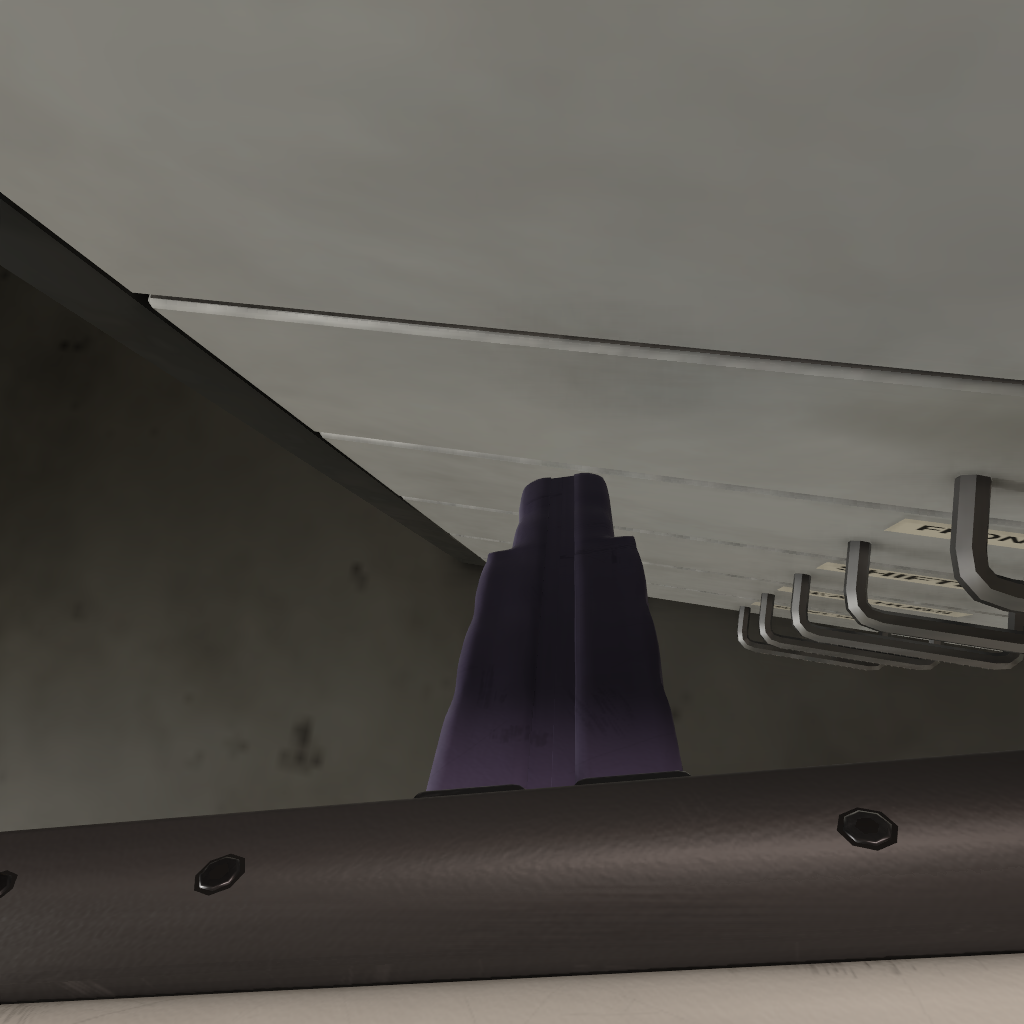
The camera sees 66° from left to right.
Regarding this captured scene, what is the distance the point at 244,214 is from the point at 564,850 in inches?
5.30

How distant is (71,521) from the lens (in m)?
1.00

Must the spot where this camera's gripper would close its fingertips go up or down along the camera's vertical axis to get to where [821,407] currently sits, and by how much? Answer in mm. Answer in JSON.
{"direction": "up", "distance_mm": 29}

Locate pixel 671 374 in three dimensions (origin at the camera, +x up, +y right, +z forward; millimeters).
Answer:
(35, 40, 197)

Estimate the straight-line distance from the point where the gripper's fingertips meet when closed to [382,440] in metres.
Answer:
0.14

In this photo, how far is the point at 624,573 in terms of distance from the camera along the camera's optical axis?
14.3 centimetres

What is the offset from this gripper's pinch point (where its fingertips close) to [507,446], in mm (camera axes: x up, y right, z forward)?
(26, -17, 86)

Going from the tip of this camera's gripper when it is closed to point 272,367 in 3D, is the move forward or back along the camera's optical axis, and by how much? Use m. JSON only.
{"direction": "forward", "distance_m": 0.039}

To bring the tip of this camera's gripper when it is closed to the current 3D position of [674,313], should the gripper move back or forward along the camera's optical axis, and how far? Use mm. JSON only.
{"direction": "back", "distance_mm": 44}

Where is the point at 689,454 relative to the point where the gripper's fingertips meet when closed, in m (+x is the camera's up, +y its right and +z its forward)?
(0.021, 0.045, 0.056)

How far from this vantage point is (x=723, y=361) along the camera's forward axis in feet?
0.61

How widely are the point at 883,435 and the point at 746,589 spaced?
0.39 metres

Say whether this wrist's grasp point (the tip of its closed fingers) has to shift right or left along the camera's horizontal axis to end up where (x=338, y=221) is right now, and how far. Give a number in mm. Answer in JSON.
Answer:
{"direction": "left", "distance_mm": 48}

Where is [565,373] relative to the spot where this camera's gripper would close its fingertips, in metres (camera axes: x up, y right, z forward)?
(0.039, -0.001, 0.001)

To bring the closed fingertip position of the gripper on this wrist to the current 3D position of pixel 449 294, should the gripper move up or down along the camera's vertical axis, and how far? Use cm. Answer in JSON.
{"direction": "up", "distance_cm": 5.0}

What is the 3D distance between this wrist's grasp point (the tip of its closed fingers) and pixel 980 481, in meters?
0.13

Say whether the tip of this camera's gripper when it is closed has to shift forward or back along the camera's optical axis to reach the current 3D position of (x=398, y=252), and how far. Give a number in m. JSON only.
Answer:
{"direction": "back", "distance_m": 0.050}

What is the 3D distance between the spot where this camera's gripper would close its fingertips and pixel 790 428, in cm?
7.0

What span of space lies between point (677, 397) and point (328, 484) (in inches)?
31.07

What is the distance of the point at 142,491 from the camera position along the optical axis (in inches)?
38.95
